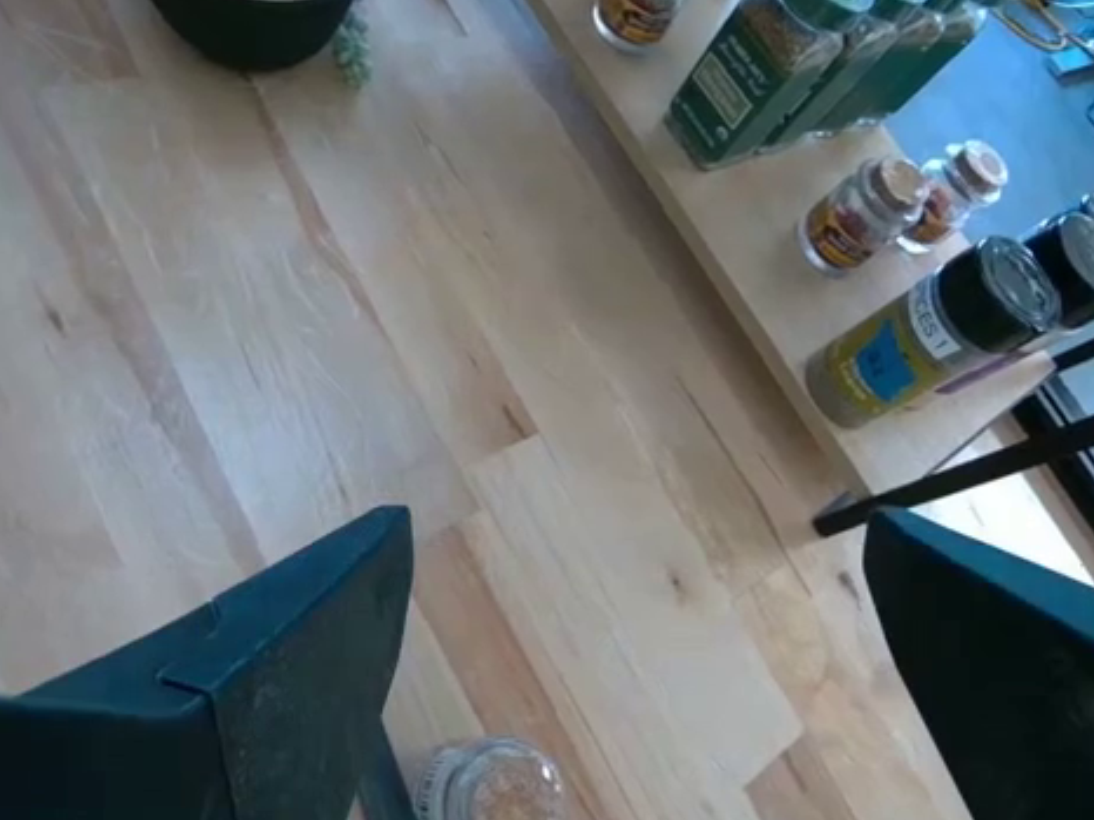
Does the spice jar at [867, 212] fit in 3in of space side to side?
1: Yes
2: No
1
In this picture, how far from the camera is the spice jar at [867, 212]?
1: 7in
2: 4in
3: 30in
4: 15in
4
